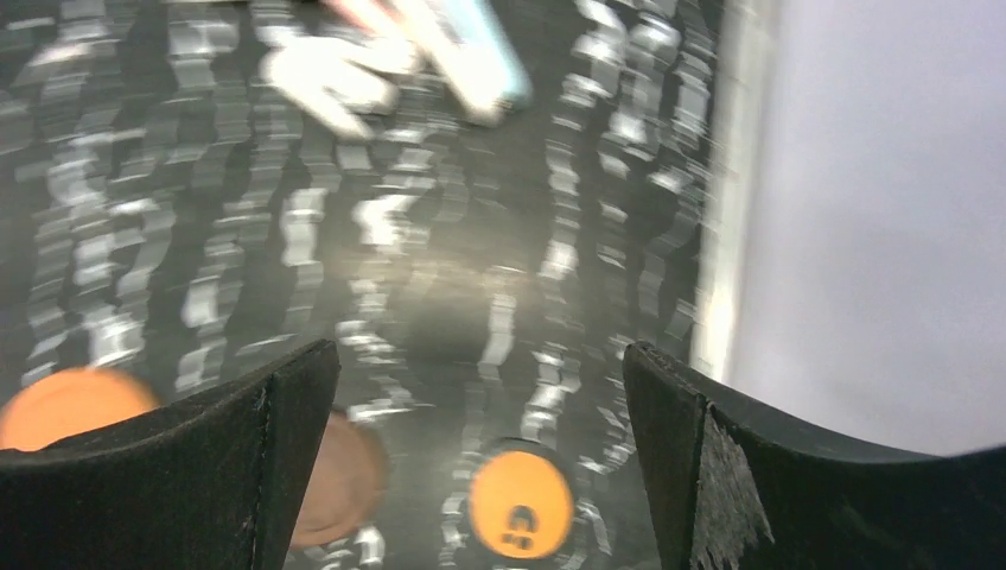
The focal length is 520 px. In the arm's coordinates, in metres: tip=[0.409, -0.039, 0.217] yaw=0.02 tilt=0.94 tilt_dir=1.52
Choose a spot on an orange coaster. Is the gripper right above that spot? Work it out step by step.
Orange coaster: at (86, 398)
Going straight down, the gripper lands at: (458, 334)
Gap right in the picture ≈ -0.234 m
Gap up in the picture ≈ -0.039 m
Picture right, in the arm's axes = (cos(yaw), sin(yaw)) = (cos(0.02), sin(0.02)) = (1.000, 0.020)
Picture up, in the arm's axes = (-sin(yaw), cos(yaw)) = (-0.020, 1.000)
Move = gap right × picture right + gap up × picture up = -0.234 × (1.000, 0.020) + (-0.039) × (-0.020, 1.000) = (-0.233, -0.044) m
New position = tip + move = (0.409, -0.039) + (-0.233, -0.044) = (0.176, -0.083) m
Length of the move = √((-0.233)² + (-0.044)²) = 0.237 m
Lined up (within 0.02 m)? 0.237 ≥ 0.02, so no
